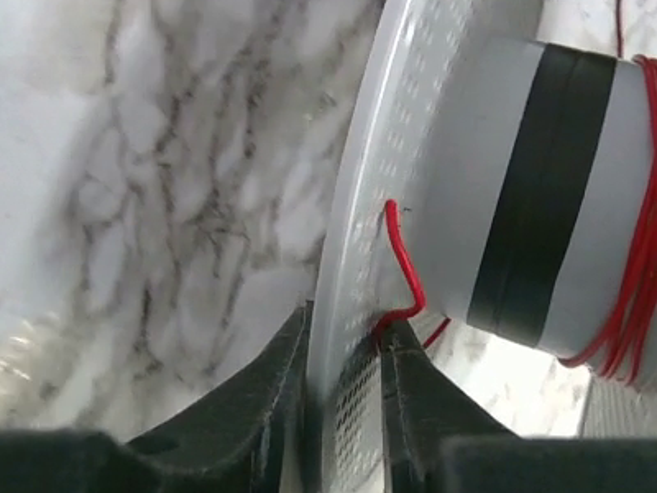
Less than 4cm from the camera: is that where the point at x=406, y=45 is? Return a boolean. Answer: False
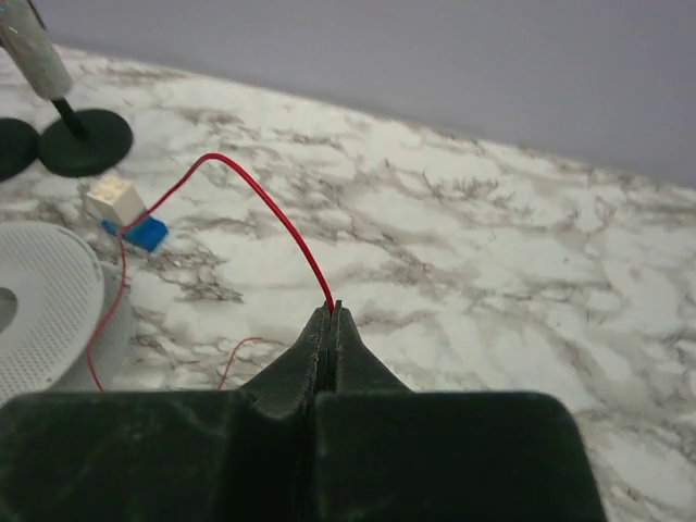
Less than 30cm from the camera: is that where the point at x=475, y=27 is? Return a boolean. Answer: False
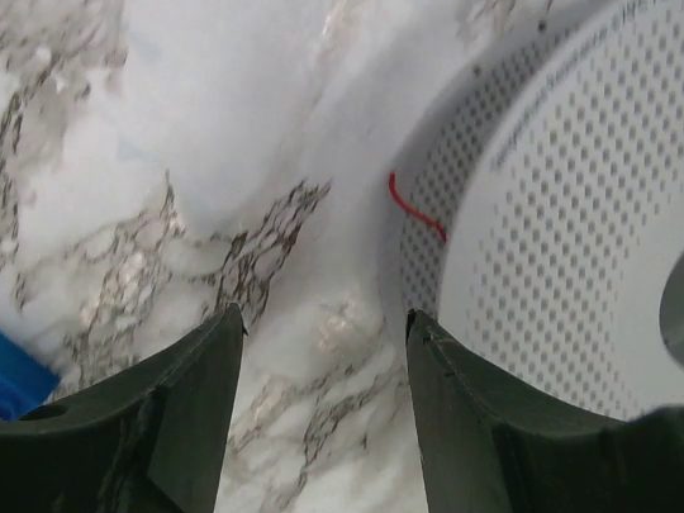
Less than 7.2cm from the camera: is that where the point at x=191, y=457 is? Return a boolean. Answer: False
